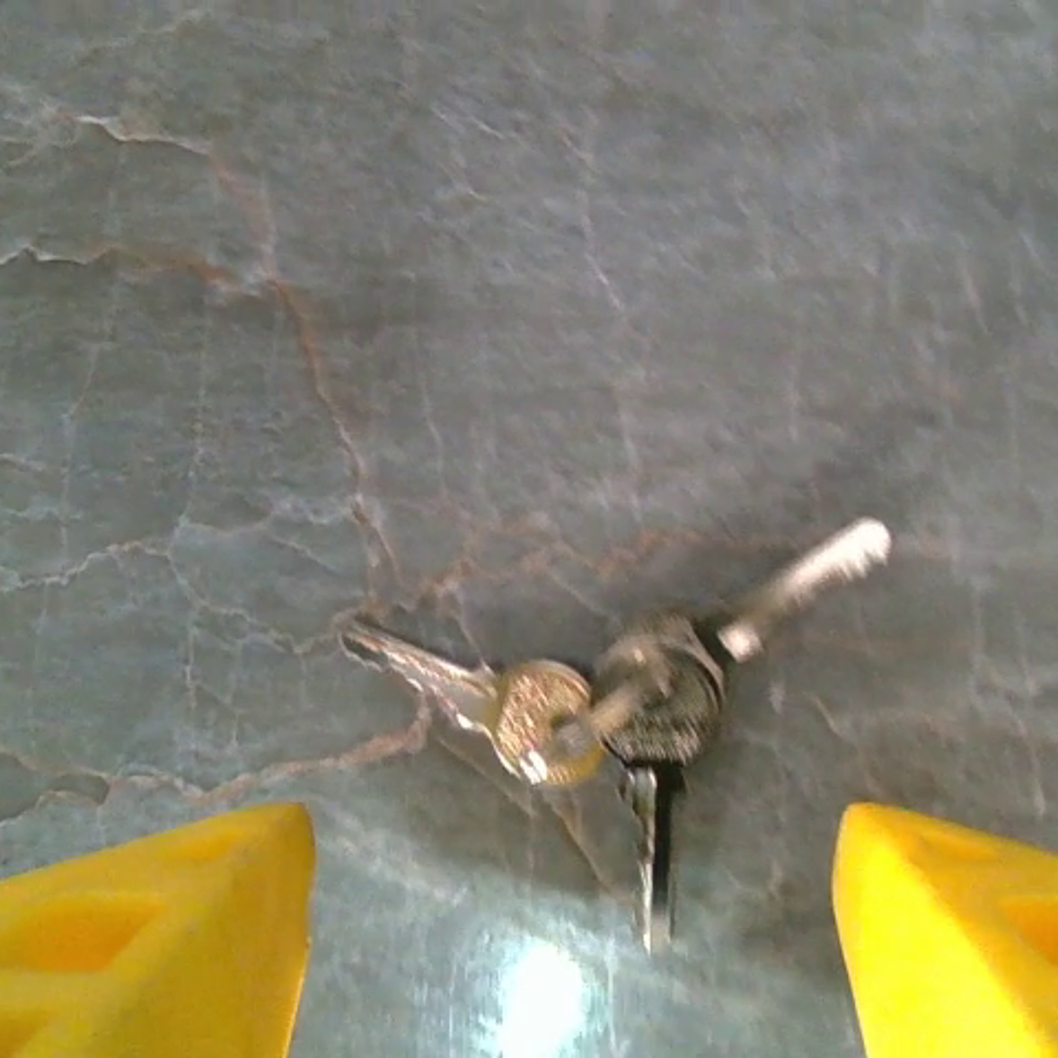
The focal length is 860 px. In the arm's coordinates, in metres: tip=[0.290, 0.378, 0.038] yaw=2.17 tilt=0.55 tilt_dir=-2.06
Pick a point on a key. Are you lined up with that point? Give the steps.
Key: at (818, 569)
Spot straight below the gripper: (613, 800)
Offset right in the picture ≈ 0.026 m
Offset up in the picture ≈ 0.029 m
Picture right, in the arm's axes = (cos(yaw), sin(yaw)) = (cos(2.17), sin(2.17)) = (-0.564, 0.826)
Picture up, in the arm's axes = (-sin(yaw), cos(yaw)) = (-0.826, -0.564)
Move = offset right × picture right + offset up × picture up = 0.026 × (-0.564, 0.826) + 0.029 × (-0.826, -0.564) = (-0.039, 0.005) m
Target = tip + move = (0.290, 0.378) + (-0.039, 0.005) = (0.251, 0.383) m
Distance to move = √((-0.039)² + 0.005²) = 0.039 m
Lined up (within 0.02 m)? 0.039 ≥ 0.02, so no
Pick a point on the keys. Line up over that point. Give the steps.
Keys: at (671, 688)
Spot straight below the gripper: (613, 800)
Offset right in the picture ≈ 0.008 m
Offset up in the picture ≈ 0.015 m
Picture right, in the arm's axes = (cos(yaw), sin(yaw)) = (cos(2.17), sin(2.17)) = (-0.564, 0.826)
Picture up, in the arm's axes = (-sin(yaw), cos(yaw)) = (-0.826, -0.564)
Move = offset right × picture right + offset up × picture up = 0.008 × (-0.564, 0.826) + 0.015 × (-0.826, -0.564) = (-0.017, -0.002) m
Target = tip + move = (0.290, 0.378) + (-0.017, -0.002) = (0.273, 0.376) m
Distance to move = √((-0.017)² + (-0.002)²) = 0.017 m
Lined up already (within 0.02 m)? 0.017 < 0.02, so yes
